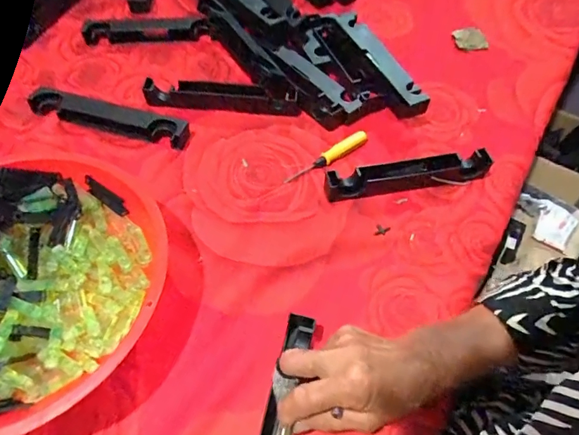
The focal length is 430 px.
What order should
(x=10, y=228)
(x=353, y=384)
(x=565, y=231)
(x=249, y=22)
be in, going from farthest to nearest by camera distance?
1. (x=565, y=231)
2. (x=249, y=22)
3. (x=10, y=228)
4. (x=353, y=384)

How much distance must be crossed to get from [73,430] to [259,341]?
16.3 centimetres

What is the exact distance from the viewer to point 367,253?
17.41 inches

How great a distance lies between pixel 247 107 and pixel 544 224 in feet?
2.146

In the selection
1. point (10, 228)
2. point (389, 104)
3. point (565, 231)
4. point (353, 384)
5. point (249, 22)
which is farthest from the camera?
point (565, 231)

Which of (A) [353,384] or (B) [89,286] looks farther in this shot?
(B) [89,286]

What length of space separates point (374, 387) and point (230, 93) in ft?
1.324

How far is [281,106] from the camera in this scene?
0.560 meters

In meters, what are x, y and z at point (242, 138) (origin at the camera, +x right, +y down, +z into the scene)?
(-0.059, -0.101, 0.544)

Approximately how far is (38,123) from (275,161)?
0.295m

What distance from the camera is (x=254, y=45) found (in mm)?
575

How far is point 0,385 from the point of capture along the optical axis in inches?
12.89

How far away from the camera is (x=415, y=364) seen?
12.91 inches

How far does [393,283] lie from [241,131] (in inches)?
10.66

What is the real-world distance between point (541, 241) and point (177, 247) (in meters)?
0.739

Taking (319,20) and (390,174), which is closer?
(390,174)

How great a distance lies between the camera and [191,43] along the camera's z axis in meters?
0.642

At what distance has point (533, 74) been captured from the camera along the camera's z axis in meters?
0.707

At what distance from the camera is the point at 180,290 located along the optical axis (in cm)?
41.1

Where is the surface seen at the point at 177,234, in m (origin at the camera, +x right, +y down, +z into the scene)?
(-0.117, 0.018, 0.445)

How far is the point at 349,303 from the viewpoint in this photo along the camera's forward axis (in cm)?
41.2

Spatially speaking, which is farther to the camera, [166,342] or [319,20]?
[319,20]

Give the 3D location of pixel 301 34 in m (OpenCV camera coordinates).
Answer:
(0.017, -0.264, 0.616)
